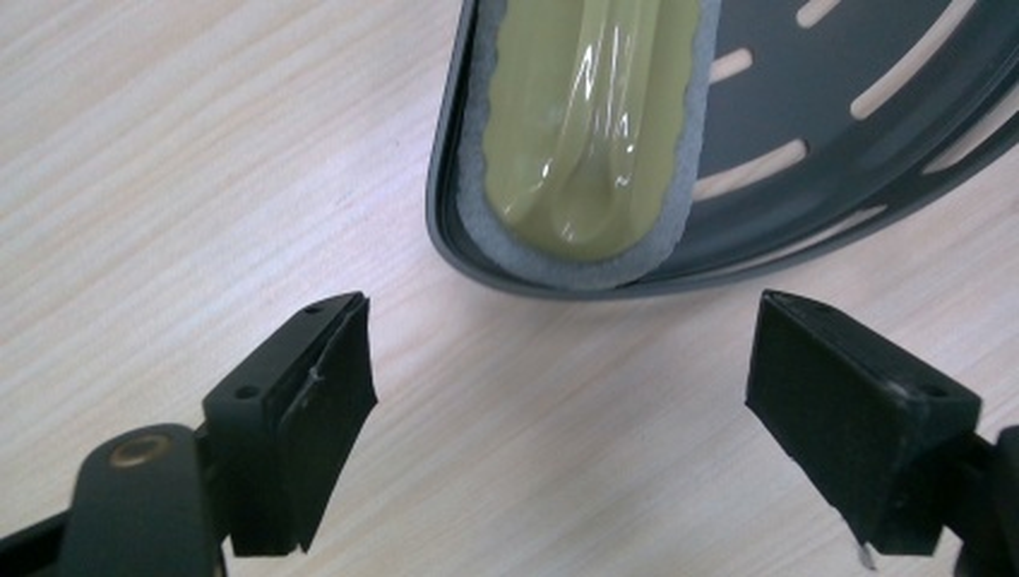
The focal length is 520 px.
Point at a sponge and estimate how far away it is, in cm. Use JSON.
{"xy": [575, 200], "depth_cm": 15.6}
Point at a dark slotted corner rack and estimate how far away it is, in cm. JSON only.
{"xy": [763, 227], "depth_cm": 20.0}
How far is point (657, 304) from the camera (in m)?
0.20
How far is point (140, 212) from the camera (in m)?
0.19
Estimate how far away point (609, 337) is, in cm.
20.0
